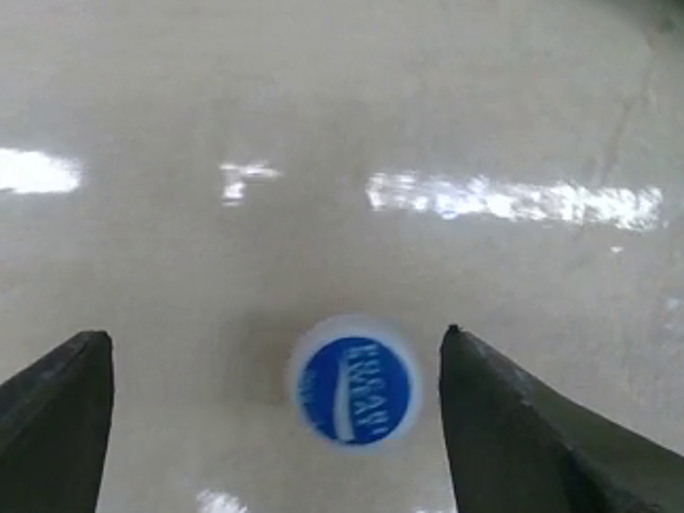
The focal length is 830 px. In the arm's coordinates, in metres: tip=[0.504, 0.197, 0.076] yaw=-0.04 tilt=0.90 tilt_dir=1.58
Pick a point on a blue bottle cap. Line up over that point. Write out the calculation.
Blue bottle cap: pixel (355, 383)
Spot straight below the gripper: (287, 328)
Offset right in the image: about 0.015 m
Offset up in the image: about -0.010 m
Image right, in the arm's axes = (cos(yaw), sin(yaw)) = (cos(-0.04), sin(-0.04)) = (0.999, -0.040)
Image up, in the arm's axes = (-sin(yaw), cos(yaw)) = (0.040, 0.999)
Move = offset right * image right + offset up * image up = 0.015 * (0.999, -0.040) + (-0.010) * (0.040, 0.999) = (0.015, -0.011) m
Target = tip + move = (0.504, 0.197) + (0.015, -0.011) = (0.519, 0.186) m
Distance to move = sqrt(0.015^2 + (-0.011)^2) = 0.019 m
Lined up before the move (within 0.02 m)? 0.019 < 0.02, so yes
